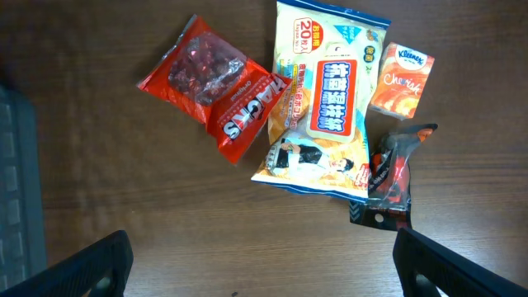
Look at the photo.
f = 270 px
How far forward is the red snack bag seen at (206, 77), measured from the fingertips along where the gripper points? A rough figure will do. 233 millimetres.
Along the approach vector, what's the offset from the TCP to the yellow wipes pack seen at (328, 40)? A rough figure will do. 248 millimetres.
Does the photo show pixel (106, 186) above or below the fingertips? Above.
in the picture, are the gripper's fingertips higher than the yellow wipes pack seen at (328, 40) No.
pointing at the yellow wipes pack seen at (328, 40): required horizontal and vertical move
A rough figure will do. Right: 72 millimetres, up: 51 millimetres.
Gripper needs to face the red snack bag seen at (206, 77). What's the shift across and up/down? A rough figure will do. Left: 64 millimetres, up: 12 millimetres.
